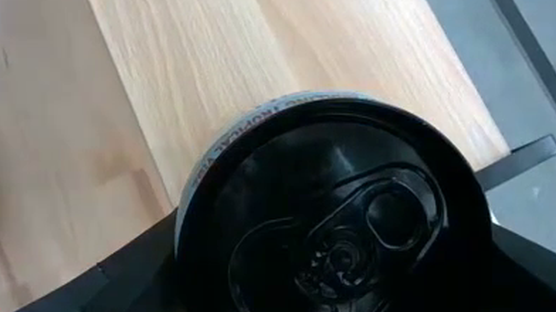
[request] Say whether the tall held can at (317, 260) is located less than 5 cm from the camera that shot this. Write 1 for yes and 0 for no.
[reply] 0
[request] Which one is less deep in the scene, point (261, 192) or point (77, 214)?
[reply] point (261, 192)
[request] Is point (210, 159) further back in the scene than point (409, 20)? Write 1 for yes and 0 for no.
[reply] 0
[request] Of point (227, 82) and point (301, 253), which has the smaller depth?
[reply] point (301, 253)
[request] Find the distance between point (77, 214) and the tall held can at (317, 260). [centimetres] Just the number.
[reply] 32.8
